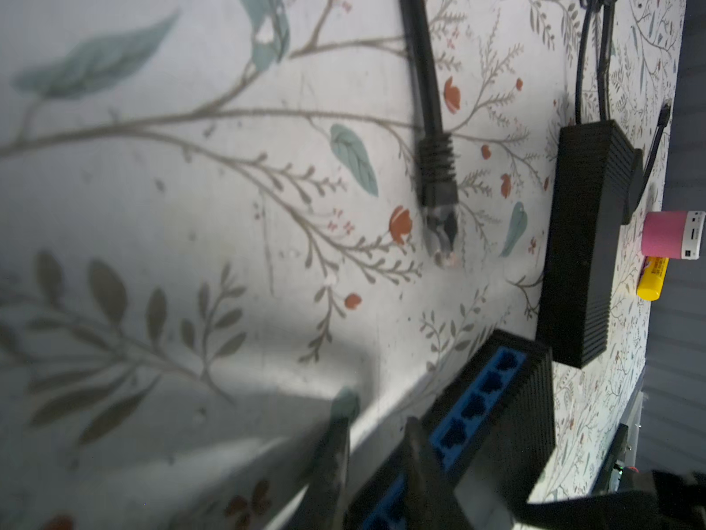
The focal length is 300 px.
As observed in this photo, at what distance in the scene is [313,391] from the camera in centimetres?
8.9

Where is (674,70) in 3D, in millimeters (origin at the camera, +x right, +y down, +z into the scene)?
(489, -276, 413)

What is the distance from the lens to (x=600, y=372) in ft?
1.058

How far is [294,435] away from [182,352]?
39mm

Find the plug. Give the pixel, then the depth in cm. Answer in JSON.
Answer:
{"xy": [439, 206], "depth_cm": 10.1}

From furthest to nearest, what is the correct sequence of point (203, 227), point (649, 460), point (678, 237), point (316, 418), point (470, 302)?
1. point (649, 460)
2. point (678, 237)
3. point (470, 302)
4. point (316, 418)
5. point (203, 227)

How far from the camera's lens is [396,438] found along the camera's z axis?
0.376ft

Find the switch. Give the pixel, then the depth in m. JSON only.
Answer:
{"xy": [512, 422], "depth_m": 0.119}

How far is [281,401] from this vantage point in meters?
0.083

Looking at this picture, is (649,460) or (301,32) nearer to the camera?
(301,32)

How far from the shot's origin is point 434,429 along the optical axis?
11.5 centimetres

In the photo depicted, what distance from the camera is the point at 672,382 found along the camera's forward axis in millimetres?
544

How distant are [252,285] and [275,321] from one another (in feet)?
0.036

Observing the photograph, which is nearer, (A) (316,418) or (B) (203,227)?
(B) (203,227)

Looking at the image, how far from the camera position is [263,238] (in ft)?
0.249

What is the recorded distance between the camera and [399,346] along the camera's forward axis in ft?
0.362

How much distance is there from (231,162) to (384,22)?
64 mm

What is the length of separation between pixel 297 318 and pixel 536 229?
16.1 cm

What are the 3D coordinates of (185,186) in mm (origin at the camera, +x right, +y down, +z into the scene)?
(-34, -15, 65)
